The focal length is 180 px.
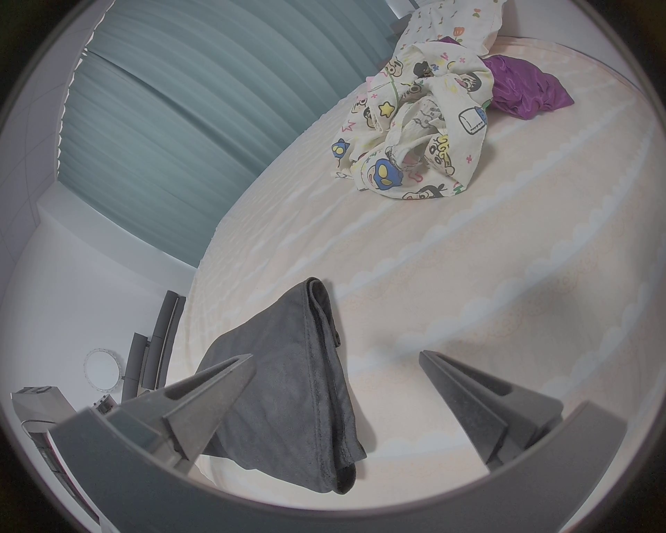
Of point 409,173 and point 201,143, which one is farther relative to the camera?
point 201,143

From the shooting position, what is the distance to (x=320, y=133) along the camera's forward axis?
61.3cm

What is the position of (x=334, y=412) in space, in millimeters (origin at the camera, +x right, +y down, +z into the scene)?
(2, 120, 124)

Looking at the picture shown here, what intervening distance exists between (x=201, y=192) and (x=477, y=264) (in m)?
2.02

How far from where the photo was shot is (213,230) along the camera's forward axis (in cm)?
178.9

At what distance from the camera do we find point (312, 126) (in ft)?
2.81

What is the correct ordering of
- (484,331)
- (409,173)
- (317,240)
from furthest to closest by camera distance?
(317,240) > (409,173) > (484,331)

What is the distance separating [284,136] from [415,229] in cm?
147.5

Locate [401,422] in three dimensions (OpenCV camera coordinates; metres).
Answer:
(0.051, 0.115, 0.102)

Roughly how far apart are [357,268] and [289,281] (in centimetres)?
11.6

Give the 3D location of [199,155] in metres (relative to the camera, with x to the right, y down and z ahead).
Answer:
(-1.120, -0.935, 1.153)

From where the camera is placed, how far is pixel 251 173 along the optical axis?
4.472 ft

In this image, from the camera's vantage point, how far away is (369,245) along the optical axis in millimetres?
200

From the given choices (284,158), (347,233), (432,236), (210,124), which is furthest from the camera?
(210,124)

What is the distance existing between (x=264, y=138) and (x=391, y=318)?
1573 mm

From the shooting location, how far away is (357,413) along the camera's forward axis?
12.5cm

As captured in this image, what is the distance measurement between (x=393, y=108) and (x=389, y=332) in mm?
268

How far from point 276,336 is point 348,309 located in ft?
0.31

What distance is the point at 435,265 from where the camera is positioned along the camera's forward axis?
14.3 centimetres

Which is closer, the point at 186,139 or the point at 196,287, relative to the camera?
the point at 196,287

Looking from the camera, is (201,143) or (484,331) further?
(201,143)

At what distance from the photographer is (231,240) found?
682 millimetres

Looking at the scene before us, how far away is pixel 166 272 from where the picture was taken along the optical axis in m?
1.78
